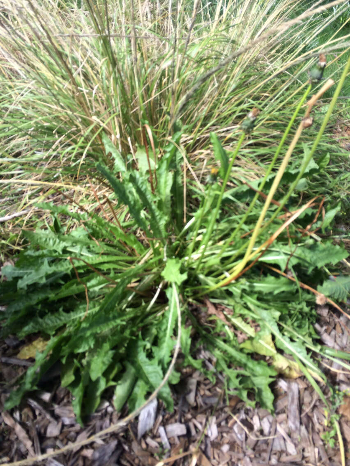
real distance the green leaf @ (167, 331) to the yellowing leaf @ (32, 348): 15cm
lens-to-yellowing leaf @ (32, 348) distance: 52cm
sensor-to-surface at (162, 187) distance: 55cm
the surface at (92, 352) / the surface at (90, 227) distance: 15cm
the surface at (90, 227) camera distance: 56cm
range to the green leaf @ (167, 331): 50cm
camera-to-surface at (155, 324) distance: 53cm
the surface at (92, 352) camera depth: 49cm
